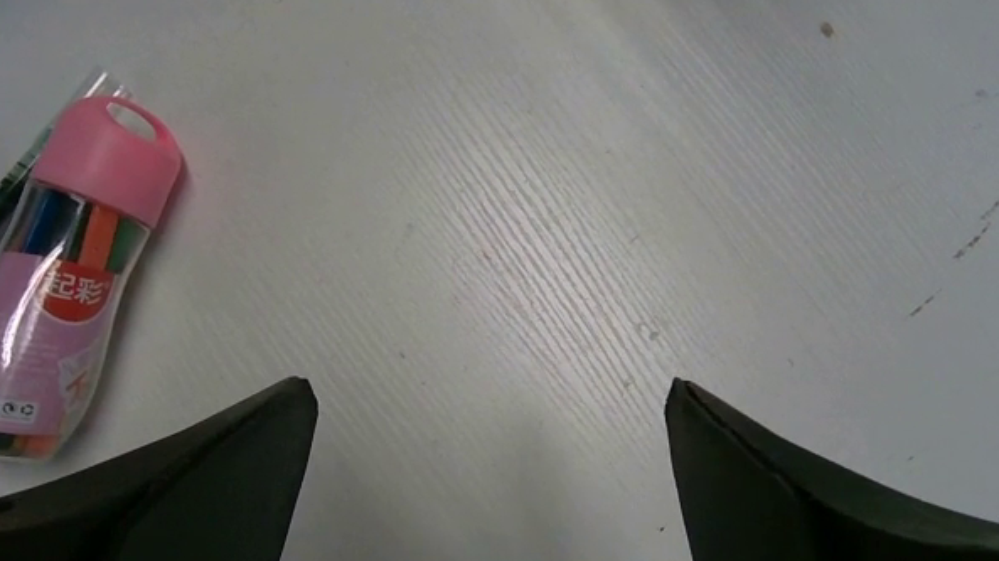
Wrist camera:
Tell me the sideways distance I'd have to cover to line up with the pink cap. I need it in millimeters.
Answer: Left by 145 mm.
